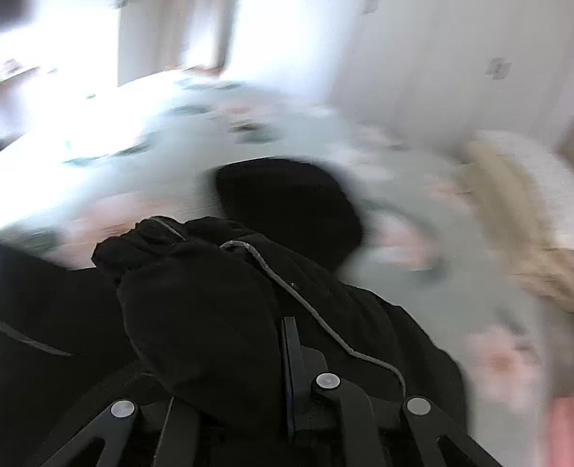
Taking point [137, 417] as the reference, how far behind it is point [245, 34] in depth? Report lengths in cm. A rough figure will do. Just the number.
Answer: 144
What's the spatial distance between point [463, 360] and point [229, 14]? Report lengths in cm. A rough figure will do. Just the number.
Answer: 379
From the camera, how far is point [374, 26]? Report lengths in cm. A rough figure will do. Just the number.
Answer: 130
